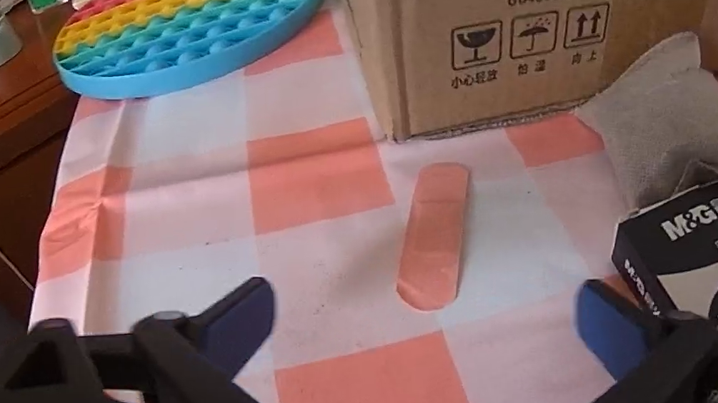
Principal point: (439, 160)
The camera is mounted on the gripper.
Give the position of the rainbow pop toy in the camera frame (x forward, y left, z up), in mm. 300, 142, 88
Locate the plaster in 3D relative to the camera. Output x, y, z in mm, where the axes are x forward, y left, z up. 192, -2, -27
